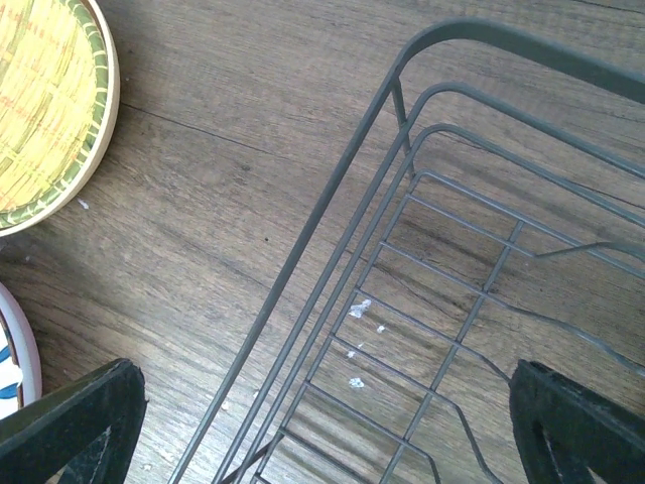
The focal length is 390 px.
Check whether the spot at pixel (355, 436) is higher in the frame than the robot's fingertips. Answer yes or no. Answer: No
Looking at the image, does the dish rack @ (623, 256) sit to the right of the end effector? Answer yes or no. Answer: Yes
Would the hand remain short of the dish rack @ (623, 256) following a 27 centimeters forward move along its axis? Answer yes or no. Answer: No
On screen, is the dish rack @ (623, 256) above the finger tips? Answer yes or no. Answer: Yes
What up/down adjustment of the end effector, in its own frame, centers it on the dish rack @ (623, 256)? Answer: Down by 2.8 centimeters
